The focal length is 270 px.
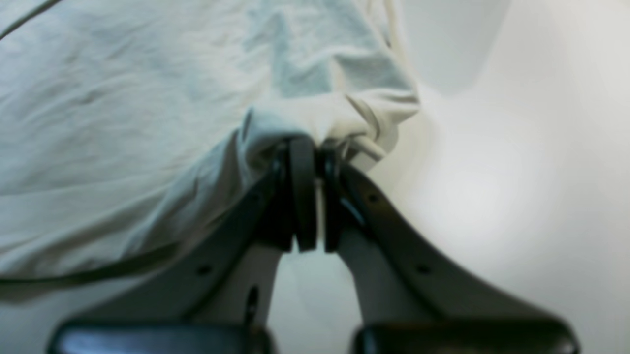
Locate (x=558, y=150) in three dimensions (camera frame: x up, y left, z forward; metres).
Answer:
(0.024, -0.217, 0.239)

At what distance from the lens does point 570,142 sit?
0.796 feet

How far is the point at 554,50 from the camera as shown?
0.921 ft

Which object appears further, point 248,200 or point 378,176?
point 378,176

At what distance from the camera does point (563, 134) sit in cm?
24.5

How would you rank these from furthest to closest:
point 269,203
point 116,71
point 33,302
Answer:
point 116,71 → point 33,302 → point 269,203

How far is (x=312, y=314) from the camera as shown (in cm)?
18.5

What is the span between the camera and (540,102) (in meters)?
0.256

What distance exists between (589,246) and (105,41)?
457mm

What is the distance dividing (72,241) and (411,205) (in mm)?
237

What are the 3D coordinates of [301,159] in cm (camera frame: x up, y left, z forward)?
(0.6, 0.5, 9.6)

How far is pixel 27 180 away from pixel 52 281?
0.286 feet

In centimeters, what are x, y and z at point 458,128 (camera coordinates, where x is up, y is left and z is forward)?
(4.4, -12.7, 24.0)

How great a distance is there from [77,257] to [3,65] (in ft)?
0.692

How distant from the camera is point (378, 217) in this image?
7.5 cm

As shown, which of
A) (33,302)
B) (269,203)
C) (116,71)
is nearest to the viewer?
(269,203)

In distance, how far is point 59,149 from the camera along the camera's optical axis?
0.210 m

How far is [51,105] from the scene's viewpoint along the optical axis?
0.743 ft

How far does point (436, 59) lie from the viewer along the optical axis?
0.266m

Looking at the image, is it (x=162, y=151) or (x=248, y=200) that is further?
(x=162, y=151)

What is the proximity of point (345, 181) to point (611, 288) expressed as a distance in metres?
0.257

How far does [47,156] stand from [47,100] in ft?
0.187
